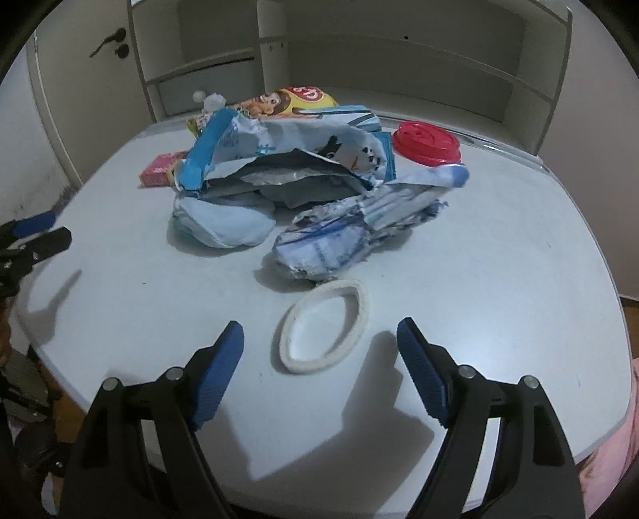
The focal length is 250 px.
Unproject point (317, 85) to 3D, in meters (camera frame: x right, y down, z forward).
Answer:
(-0.008, -0.367, 0.411)

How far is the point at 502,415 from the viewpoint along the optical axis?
56 mm

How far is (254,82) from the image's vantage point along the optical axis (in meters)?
0.32

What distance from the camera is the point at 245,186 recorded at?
147mm

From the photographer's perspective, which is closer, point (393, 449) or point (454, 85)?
point (393, 449)

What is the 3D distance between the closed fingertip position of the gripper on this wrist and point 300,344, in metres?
0.01

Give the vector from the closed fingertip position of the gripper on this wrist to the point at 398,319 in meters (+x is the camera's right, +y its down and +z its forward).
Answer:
(0.043, -0.004, 0.001)

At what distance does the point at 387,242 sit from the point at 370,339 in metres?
0.07

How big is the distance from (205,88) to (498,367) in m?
0.54

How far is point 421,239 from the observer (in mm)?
164

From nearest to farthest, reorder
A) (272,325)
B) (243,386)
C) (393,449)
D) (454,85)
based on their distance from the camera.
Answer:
(393,449)
(243,386)
(272,325)
(454,85)

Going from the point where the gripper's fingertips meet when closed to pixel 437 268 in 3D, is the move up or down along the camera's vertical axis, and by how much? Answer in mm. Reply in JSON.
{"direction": "up", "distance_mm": 32}

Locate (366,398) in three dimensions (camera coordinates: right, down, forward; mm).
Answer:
(23, 67, 106)

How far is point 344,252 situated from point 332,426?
90 mm

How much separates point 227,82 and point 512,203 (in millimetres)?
456

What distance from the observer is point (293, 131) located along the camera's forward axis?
0.14 metres

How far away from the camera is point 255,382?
11.1 cm

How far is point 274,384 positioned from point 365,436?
0.05 metres

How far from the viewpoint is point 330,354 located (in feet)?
0.38

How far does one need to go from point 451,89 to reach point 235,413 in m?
0.59

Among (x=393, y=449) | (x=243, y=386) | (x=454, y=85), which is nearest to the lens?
(x=393, y=449)

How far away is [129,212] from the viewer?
19.4 centimetres

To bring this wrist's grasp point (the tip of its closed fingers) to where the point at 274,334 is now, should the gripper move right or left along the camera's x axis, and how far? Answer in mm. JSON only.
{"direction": "left", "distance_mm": 26}

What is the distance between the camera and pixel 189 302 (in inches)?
5.41

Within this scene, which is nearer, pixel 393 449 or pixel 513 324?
pixel 393 449

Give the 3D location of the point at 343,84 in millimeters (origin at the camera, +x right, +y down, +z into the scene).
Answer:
(45, -364, 401)

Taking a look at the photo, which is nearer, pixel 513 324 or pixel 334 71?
pixel 513 324
